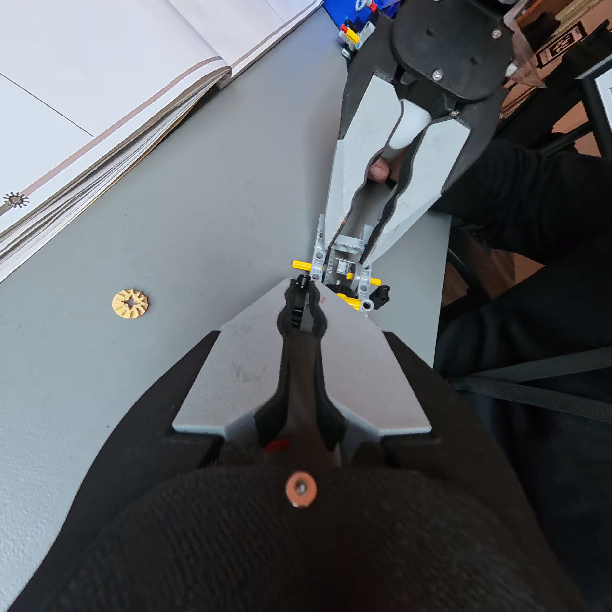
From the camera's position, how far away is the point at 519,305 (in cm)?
29.9

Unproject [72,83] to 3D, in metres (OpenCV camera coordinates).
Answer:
(-0.103, -0.098, 0.115)

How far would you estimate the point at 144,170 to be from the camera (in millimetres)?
133

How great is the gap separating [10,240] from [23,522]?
3.64 inches

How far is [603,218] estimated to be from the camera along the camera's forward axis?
0.967ft

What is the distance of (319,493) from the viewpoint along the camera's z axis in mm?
49

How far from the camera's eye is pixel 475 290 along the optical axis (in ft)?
1.444

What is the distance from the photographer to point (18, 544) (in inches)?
3.05

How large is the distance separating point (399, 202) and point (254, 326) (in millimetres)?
119

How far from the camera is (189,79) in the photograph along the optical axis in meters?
0.142

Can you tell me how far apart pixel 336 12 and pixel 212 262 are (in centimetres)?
39.2

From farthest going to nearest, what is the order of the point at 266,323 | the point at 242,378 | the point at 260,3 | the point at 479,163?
the point at 479,163 > the point at 260,3 > the point at 266,323 > the point at 242,378

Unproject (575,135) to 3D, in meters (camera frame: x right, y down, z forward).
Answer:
(0.619, -0.393, 0.612)

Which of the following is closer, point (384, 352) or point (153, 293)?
point (384, 352)

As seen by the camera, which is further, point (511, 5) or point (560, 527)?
point (560, 527)

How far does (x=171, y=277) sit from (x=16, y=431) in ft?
0.245

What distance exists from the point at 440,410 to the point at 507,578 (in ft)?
0.105

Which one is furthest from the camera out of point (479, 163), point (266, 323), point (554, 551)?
point (479, 163)

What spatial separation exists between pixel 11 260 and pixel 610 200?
1.608 feet

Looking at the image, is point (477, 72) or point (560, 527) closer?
point (477, 72)

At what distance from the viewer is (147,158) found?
0.136m

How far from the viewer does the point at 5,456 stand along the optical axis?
0.265 feet

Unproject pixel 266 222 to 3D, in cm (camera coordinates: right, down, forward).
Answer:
(-2.6, -5.5, 17.3)
